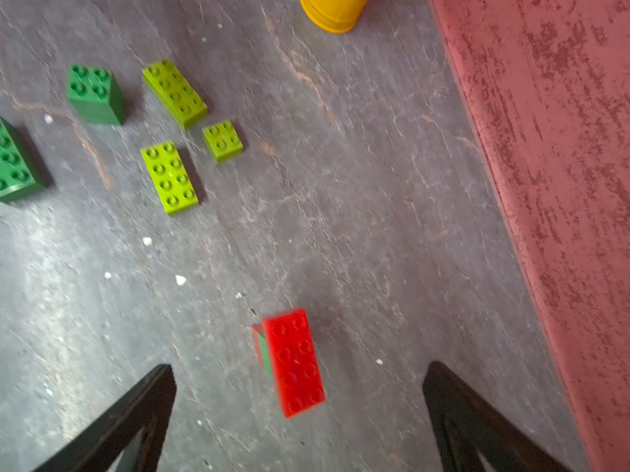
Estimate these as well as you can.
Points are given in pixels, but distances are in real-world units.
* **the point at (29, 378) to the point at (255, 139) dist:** 0.293 meters
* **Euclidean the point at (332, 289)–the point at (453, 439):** 0.232 meters
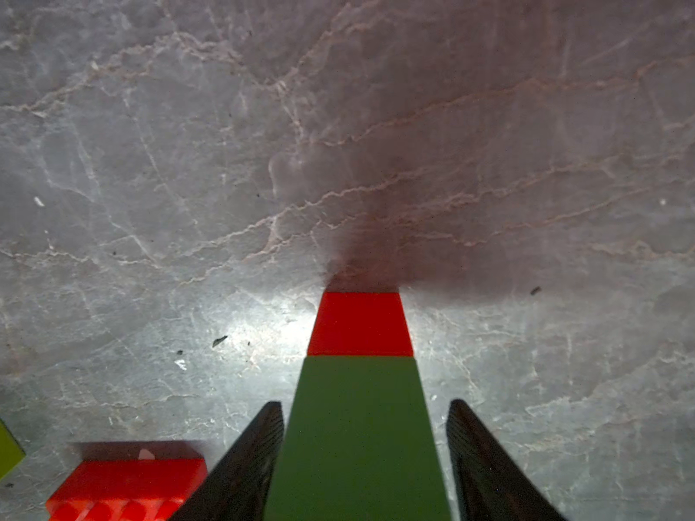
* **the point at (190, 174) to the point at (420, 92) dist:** 0.087 meters
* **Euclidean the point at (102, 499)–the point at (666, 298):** 0.261 meters
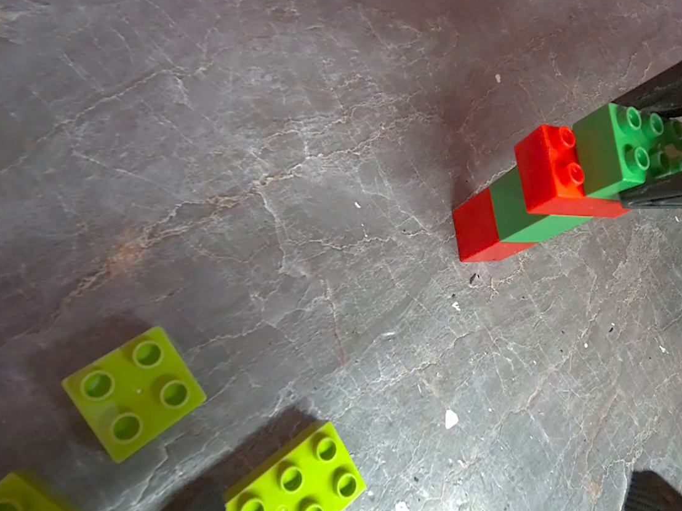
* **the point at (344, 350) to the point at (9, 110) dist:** 0.163 meters
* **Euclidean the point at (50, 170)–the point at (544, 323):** 0.268 meters
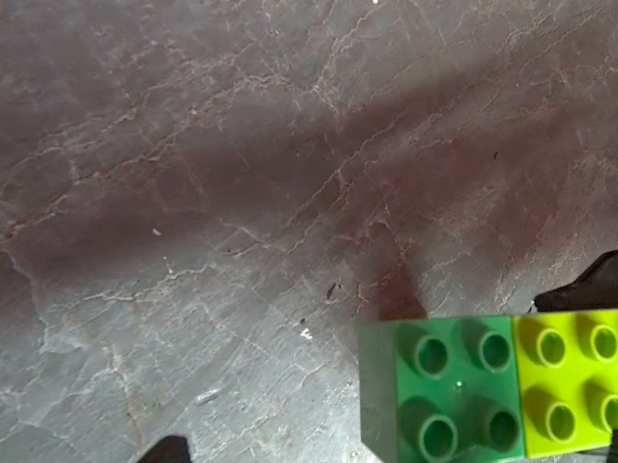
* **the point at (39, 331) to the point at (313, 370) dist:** 0.110 meters
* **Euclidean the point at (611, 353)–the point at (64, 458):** 0.196 meters
